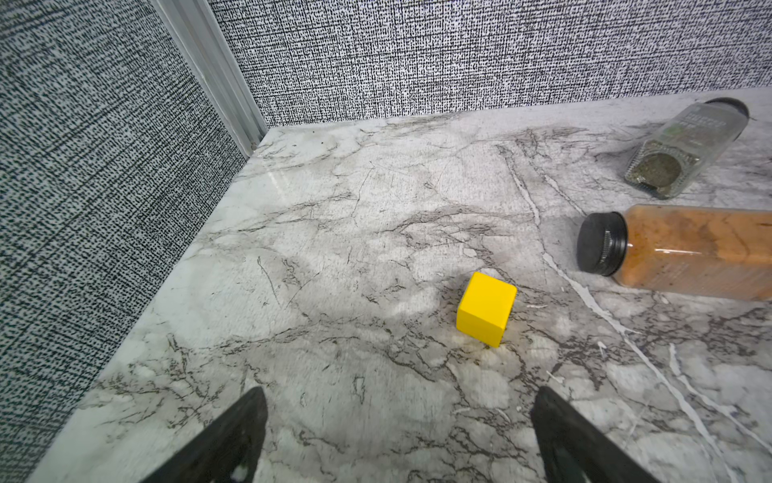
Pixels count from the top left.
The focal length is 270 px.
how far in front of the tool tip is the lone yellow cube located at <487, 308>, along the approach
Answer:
approximately 7.0 centimetres
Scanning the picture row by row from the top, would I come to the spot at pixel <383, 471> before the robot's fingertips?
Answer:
no
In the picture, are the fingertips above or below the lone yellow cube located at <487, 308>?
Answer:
below
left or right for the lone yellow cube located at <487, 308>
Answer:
right
